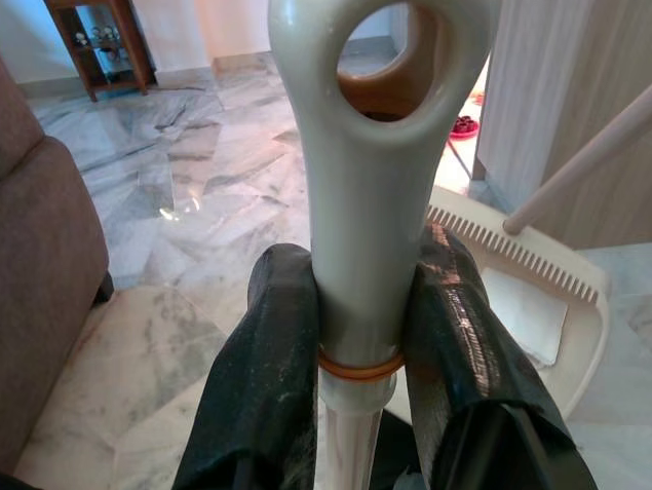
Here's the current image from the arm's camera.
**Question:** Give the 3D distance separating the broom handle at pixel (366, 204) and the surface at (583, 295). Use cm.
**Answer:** About 46.9cm.

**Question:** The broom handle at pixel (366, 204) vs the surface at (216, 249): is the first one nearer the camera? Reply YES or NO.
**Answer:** YES.

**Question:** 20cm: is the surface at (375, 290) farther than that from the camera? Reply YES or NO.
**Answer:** NO.

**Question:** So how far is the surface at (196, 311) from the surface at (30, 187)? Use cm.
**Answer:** About 45.8cm.

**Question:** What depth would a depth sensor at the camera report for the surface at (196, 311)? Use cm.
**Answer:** About 108.7cm.

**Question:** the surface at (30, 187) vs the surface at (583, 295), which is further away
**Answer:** The surface at (30, 187).

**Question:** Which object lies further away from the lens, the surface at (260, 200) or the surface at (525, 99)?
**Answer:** The surface at (260, 200).

